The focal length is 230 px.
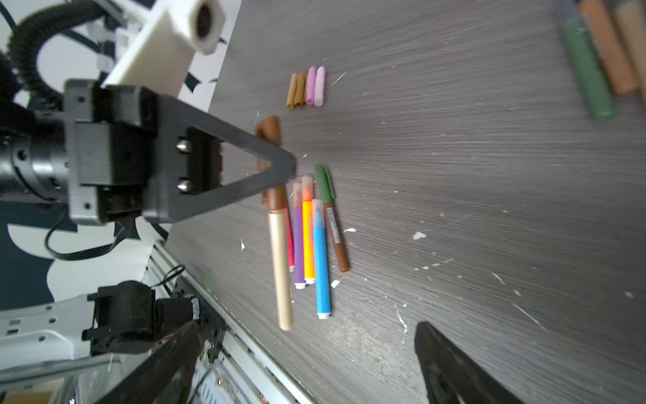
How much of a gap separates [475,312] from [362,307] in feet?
0.323

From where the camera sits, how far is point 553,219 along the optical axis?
0.544ft

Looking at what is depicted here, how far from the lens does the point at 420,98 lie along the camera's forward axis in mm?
251

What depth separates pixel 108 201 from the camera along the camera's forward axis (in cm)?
11.3

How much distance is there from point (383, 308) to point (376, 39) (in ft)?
1.050

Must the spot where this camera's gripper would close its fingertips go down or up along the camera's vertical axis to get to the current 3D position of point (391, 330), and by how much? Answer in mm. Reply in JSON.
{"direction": "down", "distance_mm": 62}

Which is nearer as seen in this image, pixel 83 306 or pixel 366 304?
pixel 366 304

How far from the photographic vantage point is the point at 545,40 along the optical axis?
193 millimetres

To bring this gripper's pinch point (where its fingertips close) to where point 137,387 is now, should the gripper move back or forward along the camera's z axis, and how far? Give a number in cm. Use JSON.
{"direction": "back", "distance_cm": 3.7}

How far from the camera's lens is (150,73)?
0.449ft

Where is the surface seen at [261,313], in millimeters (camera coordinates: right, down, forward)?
(-68, 147, 325)

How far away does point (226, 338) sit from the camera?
14.07 inches

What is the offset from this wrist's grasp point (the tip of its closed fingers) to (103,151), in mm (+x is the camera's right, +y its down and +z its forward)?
(-94, -73, 10)

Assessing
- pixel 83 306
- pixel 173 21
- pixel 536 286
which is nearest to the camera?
pixel 173 21

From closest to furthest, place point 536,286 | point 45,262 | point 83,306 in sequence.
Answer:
1. point 536,286
2. point 83,306
3. point 45,262

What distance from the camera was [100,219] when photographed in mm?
108

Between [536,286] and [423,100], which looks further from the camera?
[423,100]

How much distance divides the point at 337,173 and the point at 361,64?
0.495 ft

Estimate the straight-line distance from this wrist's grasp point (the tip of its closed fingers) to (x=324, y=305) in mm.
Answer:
169

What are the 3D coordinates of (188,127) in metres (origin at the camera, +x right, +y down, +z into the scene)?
(-0.067, -0.040, 0.127)

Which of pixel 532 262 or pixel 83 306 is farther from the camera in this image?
pixel 83 306

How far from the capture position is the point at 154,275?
583 mm

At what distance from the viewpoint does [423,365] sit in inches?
3.49

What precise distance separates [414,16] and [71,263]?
796mm

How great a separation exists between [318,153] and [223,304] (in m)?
0.284

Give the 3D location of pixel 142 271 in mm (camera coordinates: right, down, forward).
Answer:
(-463, 174, 628)

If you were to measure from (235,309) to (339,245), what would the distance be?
0.218 meters
